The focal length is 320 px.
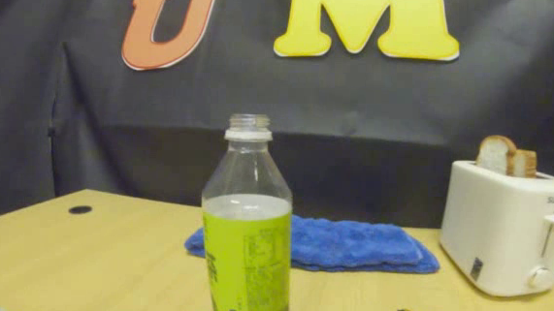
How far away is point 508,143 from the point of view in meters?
0.338

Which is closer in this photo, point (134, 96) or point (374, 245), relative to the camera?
point (374, 245)

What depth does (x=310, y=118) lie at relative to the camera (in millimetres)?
584

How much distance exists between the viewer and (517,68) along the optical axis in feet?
1.358

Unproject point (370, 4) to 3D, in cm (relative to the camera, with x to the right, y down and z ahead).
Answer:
(17.0, -34.6, 53.1)

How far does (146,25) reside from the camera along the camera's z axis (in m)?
0.763

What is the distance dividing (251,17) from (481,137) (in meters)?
0.548

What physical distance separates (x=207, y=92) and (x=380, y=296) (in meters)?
0.575

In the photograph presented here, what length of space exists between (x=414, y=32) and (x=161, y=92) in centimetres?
59.2

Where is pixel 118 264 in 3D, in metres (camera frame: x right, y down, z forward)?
(-0.234, 0.168, 0.381)

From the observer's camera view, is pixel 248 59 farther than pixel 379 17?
Yes

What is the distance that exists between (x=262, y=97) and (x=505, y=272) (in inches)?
21.42

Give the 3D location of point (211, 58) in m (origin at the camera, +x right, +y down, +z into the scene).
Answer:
(-0.154, -0.252, 0.673)

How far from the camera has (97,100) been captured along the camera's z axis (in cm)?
83.5

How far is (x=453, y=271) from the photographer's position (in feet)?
1.182

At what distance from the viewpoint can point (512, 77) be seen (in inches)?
16.58

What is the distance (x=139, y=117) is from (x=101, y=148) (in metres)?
0.198

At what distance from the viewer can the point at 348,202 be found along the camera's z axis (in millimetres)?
577

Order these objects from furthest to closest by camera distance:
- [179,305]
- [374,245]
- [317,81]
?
[317,81]
[374,245]
[179,305]

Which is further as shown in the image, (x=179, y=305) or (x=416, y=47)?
(x=416, y=47)

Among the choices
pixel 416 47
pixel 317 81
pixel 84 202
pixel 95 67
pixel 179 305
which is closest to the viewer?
pixel 179 305

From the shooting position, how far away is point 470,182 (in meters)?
0.369

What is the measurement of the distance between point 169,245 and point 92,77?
0.732 meters
